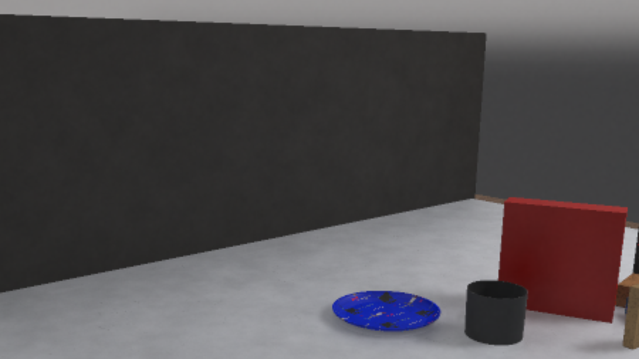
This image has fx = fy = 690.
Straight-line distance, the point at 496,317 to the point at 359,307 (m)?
0.212 metres
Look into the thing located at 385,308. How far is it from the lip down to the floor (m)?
0.011 metres
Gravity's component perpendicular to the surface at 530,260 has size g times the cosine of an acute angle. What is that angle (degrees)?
90 deg
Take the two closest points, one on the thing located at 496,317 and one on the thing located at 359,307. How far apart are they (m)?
0.036 metres
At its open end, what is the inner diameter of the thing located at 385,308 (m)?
0.150 metres
